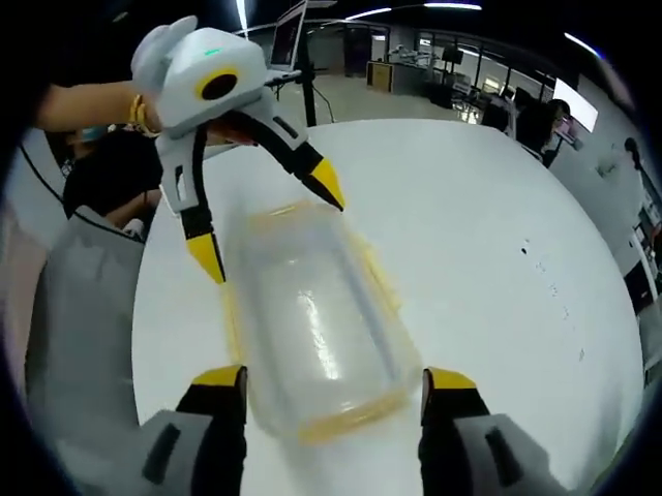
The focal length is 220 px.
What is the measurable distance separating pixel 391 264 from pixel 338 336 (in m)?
0.103

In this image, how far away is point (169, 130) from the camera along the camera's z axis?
0.096 m

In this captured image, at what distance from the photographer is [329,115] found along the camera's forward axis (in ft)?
7.746

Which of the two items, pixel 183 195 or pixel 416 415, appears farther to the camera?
pixel 416 415

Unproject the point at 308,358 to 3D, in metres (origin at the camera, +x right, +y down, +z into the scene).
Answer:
(-0.021, 0.083, 0.183)

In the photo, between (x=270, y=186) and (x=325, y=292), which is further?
(x=270, y=186)

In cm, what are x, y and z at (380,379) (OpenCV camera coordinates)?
(4.3, 10.3, 17.4)

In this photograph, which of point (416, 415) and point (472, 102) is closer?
point (416, 415)

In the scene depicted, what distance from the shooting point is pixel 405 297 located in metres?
0.220

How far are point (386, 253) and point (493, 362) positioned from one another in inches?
7.11

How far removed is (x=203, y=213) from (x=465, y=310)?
0.267m

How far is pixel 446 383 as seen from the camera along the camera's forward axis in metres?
0.079

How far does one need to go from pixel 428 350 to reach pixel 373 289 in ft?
0.281

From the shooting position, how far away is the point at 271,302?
0.713ft

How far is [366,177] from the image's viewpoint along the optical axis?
0.337 meters

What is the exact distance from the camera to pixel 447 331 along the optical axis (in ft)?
0.642

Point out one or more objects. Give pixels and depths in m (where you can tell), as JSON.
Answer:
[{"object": "laptop", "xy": [290, 37]}, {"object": "white round table", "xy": [487, 238], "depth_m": 0.261}, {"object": "clear plastic food container", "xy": [316, 326]}]

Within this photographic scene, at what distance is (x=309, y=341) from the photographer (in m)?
0.192
